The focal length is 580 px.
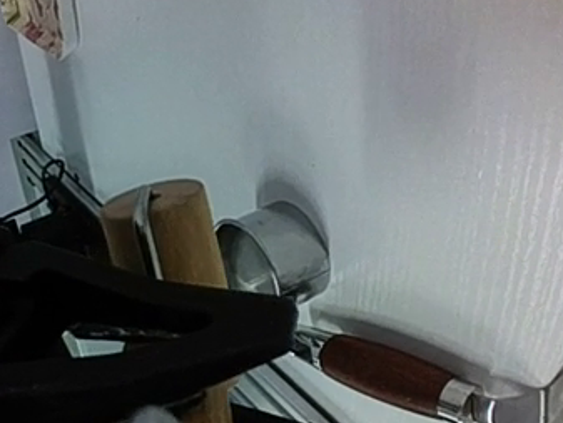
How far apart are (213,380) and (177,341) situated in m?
0.010

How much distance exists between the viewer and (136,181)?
480mm

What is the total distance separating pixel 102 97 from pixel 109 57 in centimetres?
5.5

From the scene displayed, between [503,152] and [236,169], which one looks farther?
[236,169]

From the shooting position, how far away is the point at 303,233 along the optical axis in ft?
0.963

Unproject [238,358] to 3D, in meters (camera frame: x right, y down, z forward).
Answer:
(-0.008, 0.028, 0.107)

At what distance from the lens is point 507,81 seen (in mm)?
176

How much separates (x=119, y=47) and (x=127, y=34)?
0.070ft

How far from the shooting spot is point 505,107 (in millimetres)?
180

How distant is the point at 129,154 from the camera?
1.538 ft

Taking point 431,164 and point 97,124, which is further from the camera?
point 97,124

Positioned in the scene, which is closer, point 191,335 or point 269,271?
point 191,335

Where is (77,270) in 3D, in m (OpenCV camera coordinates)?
(-0.049, 0.014, 0.132)

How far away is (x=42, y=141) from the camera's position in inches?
27.65

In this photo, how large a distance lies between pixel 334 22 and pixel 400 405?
168mm

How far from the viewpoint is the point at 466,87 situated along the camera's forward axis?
19.0 cm

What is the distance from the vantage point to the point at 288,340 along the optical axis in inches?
4.48

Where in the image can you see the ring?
(271, 253)
